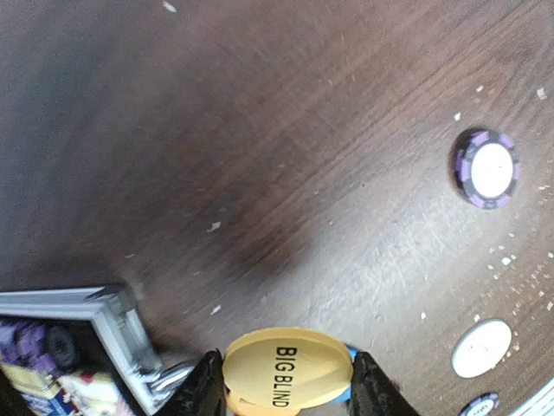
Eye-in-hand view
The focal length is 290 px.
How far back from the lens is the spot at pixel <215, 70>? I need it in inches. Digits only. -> 4.7
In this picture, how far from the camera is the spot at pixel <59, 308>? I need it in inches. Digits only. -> 4.9
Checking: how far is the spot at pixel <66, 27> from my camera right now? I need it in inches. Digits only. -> 4.3
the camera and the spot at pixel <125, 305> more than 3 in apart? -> yep
